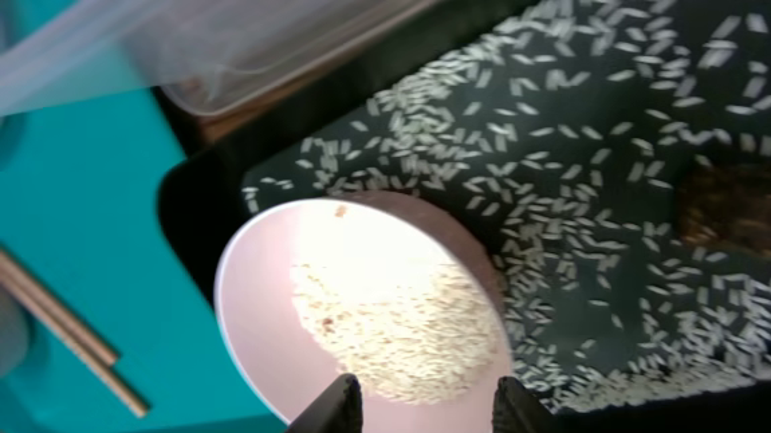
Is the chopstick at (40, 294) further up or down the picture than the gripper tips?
up
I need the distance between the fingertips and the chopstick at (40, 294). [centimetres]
30.5cm
